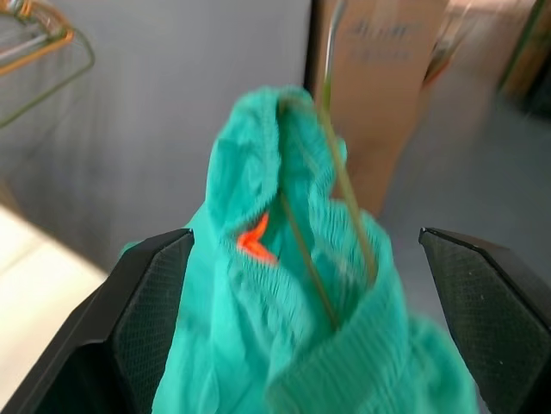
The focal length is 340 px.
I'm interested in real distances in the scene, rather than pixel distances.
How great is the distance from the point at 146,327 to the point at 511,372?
7.7 centimetres

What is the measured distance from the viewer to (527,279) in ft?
0.231

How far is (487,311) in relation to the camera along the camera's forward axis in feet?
0.250

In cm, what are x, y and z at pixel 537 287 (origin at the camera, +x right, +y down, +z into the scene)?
(5.4, 1.6, 6.9)

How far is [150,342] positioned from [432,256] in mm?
82

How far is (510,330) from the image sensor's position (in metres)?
0.069

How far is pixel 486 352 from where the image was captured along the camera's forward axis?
77mm

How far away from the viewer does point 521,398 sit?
6.8 cm

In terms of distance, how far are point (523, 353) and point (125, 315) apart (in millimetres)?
78

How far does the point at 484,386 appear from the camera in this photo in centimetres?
7.8

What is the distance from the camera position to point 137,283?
0.070 m

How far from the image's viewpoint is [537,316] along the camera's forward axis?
62 millimetres

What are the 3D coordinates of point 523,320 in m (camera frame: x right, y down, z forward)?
(0.048, 0.022, 0.065)

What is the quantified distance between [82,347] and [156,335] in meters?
0.020

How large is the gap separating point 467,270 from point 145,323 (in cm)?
7.7

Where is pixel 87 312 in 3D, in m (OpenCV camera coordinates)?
(-0.035, 0.020, 0.064)

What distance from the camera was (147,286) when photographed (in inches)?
2.86
